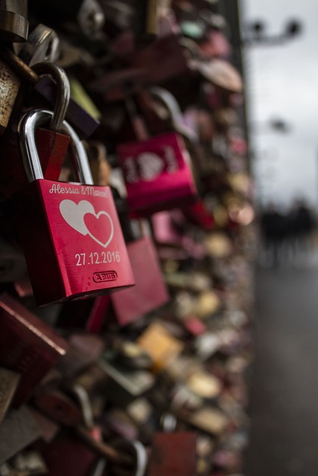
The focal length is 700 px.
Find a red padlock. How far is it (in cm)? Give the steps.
Location: (68, 227)
Opposite edges: (31, 111), (91, 296)
Span in pixels = sqrt((91 - 31)**2 + (296 - 111)**2) = 194 px
Real span ~ 7.2 cm
Depth = focal length * real span / span in pixels = 700 * 7.2 / 194 = 26.0 cm
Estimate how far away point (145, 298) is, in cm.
38.8
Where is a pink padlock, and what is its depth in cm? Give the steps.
Location: (156, 170)
Opposite edges: (132, 103), (167, 209)
Span in pixels = sqrt((167 - 132)**2 + (209 - 103)**2) = 112 px
Real span ~ 5.7 cm
Depth = focal length * real span / span in pixels = 700 * 5.7 / 112 = 35.6 cm
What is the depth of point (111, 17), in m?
0.416
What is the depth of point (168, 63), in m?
0.402
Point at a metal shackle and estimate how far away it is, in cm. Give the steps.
Location: (32, 149)
Opposite edges: (18, 125), (92, 179)
Span in pixels = sqrt((92 - 18)**2 + (179 - 125)**2) = 92 px
Real span ~ 3.5 cm
Depth = focal length * real span / span in pixels = 700 * 3.5 / 92 = 26.6 cm
